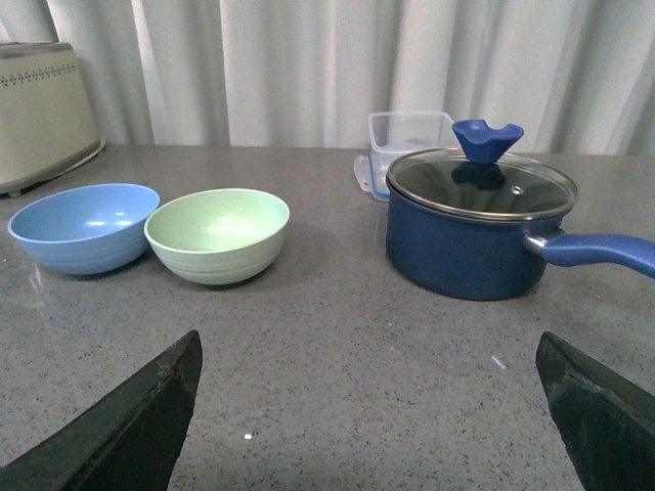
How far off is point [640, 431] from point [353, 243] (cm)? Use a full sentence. As the crow flies, point [353, 243] to point [640, 431] is 39.1 cm.
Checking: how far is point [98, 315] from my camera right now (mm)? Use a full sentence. The range from the camera to point [98, 315] is 352 mm.
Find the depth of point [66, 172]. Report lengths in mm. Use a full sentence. The distance between the lens and point [66, 172] is 656 mm.
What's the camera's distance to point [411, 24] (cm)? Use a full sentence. Measured from the camera, point [411, 24] is 65.4 cm away.
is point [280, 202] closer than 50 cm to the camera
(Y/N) Y
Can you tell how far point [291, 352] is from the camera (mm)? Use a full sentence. Seen from the camera, point [291, 352] lies at a depth of 315 mm.
